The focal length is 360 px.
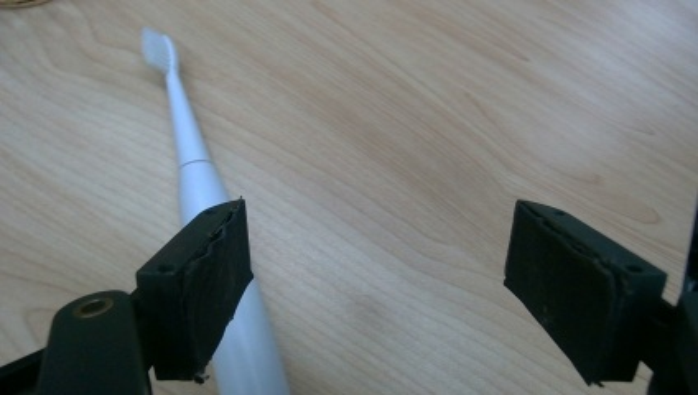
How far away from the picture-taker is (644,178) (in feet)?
0.748

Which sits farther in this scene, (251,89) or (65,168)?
(251,89)

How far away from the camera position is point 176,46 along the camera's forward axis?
0.203 m

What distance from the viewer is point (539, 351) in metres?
0.177

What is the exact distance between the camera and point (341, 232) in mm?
181

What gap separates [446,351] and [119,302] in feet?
0.483

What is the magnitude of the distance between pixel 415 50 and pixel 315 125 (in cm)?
9.0

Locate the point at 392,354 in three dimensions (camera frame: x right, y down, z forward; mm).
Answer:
(21, 72, 164)

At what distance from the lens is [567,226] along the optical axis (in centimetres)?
7.9

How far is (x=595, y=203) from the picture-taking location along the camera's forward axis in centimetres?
21.4

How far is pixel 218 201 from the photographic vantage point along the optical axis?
158mm

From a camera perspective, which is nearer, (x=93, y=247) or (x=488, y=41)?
(x=93, y=247)

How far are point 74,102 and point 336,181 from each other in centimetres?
14.0

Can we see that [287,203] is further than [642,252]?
No

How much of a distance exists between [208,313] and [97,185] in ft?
0.444

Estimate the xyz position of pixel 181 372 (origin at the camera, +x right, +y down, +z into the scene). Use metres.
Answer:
(-0.031, 0.033, 0.067)

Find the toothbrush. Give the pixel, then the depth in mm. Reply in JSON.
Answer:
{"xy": [193, 173], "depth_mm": 159}

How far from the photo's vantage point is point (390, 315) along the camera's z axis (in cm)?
17.0
